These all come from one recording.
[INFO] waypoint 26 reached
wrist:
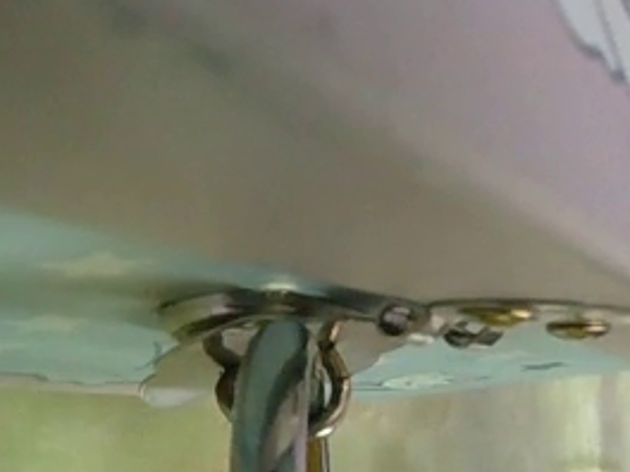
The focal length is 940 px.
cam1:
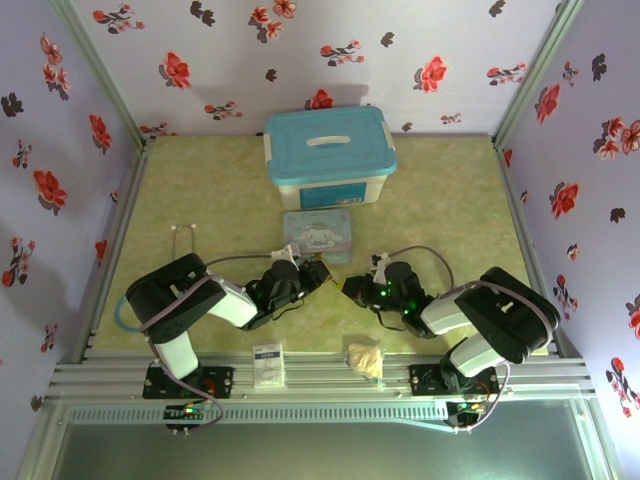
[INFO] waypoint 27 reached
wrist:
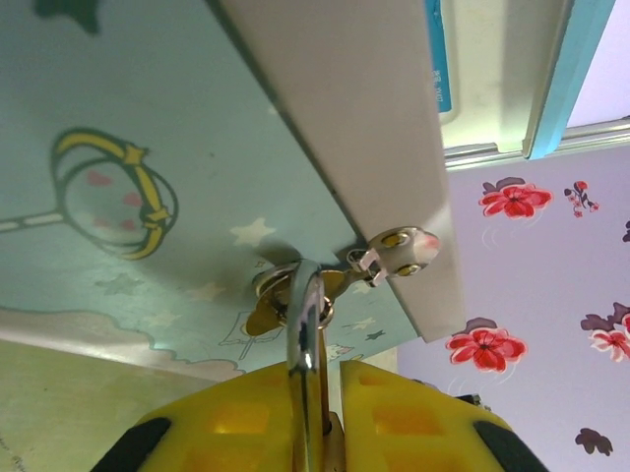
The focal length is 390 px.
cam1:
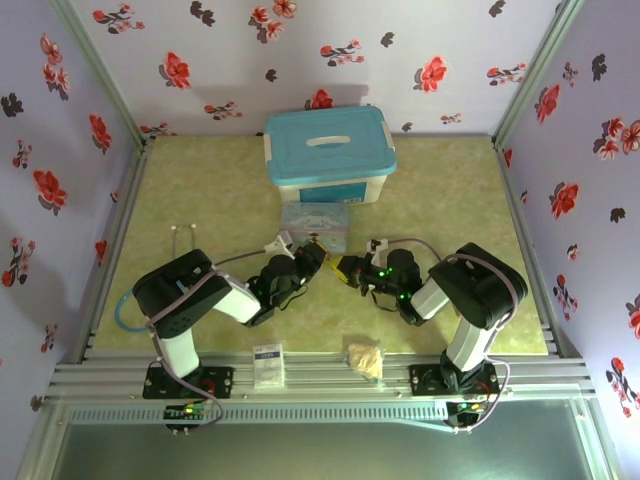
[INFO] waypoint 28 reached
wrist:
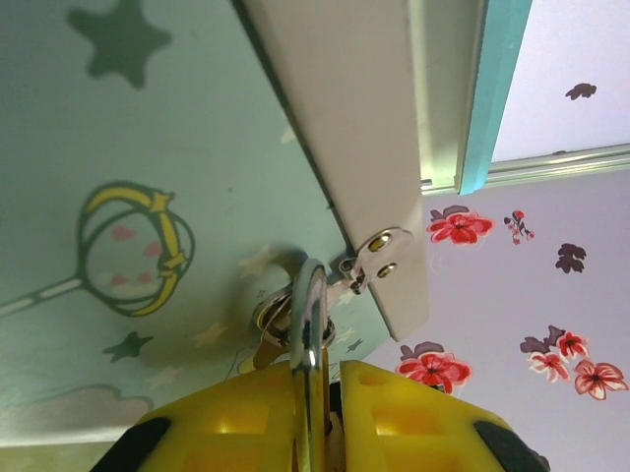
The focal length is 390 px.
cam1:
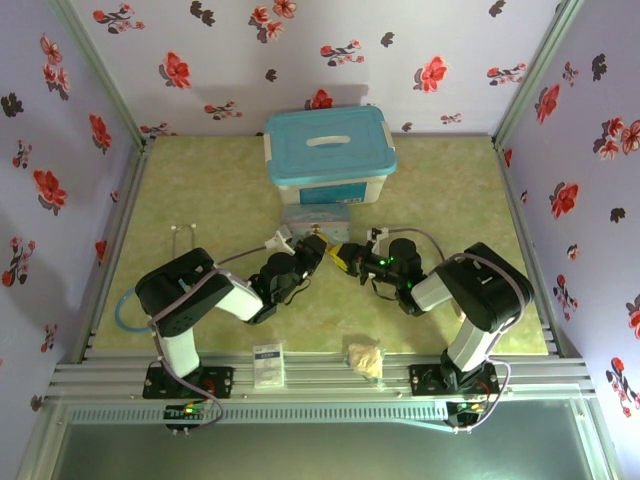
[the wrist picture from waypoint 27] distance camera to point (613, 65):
56.1 centimeters
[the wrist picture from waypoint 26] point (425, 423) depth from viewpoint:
22.6 centimeters
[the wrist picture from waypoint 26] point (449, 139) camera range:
5.0 centimeters
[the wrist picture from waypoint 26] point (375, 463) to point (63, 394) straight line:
9.3 centimeters
